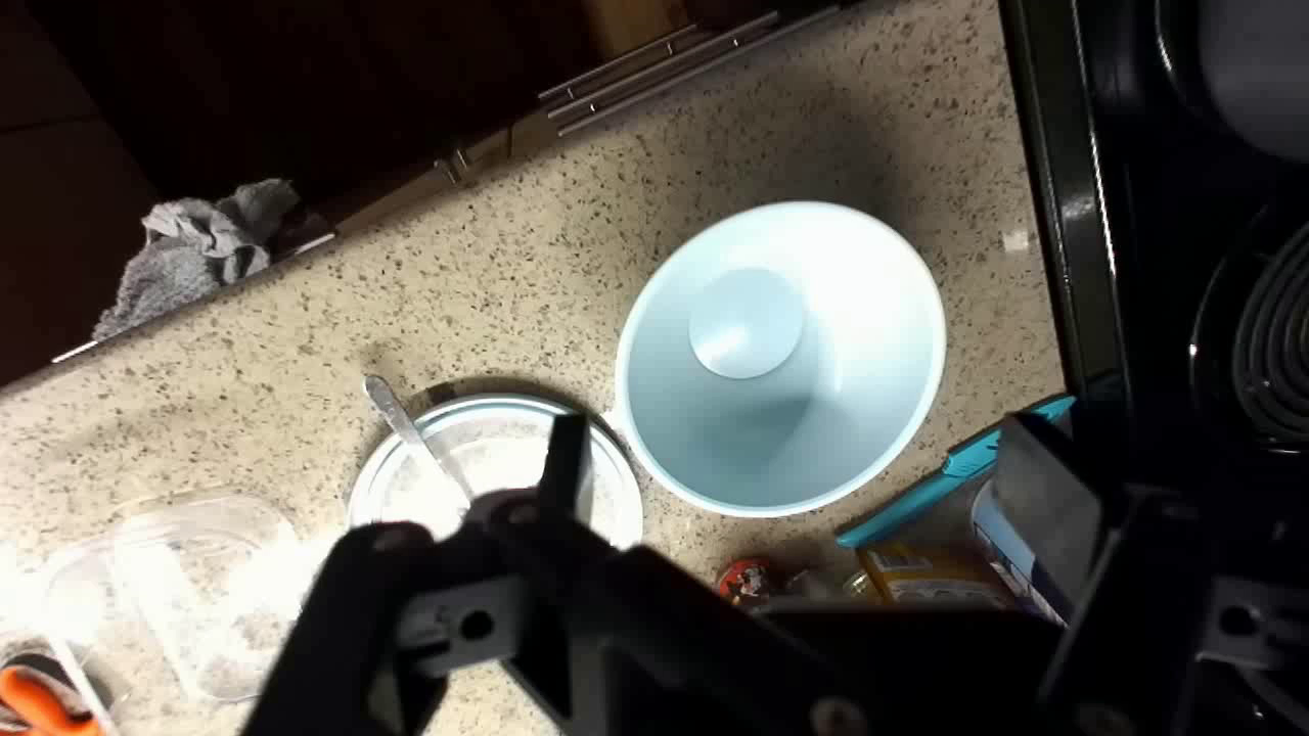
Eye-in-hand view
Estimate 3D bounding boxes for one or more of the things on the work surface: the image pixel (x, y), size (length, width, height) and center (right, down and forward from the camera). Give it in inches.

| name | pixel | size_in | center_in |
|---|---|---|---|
| light blue bowl | [784, 355] | [7.1, 6.8, 3.1] | [2.6, -0.4, 17.5] |

